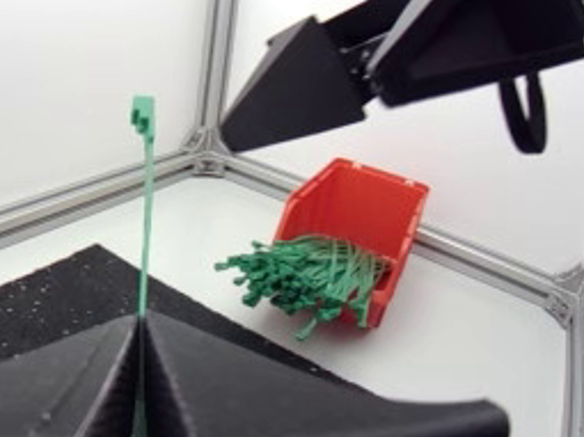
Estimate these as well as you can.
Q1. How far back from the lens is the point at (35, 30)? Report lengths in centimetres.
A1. 55.6 cm from the camera.

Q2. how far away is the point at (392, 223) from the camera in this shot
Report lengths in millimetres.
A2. It's 722 mm away.

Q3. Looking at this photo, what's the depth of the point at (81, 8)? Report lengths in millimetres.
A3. That's 607 mm.

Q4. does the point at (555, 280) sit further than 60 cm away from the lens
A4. yep

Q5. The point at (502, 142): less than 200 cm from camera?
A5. yep

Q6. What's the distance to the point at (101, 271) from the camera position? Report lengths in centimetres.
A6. 56.0 cm or so.

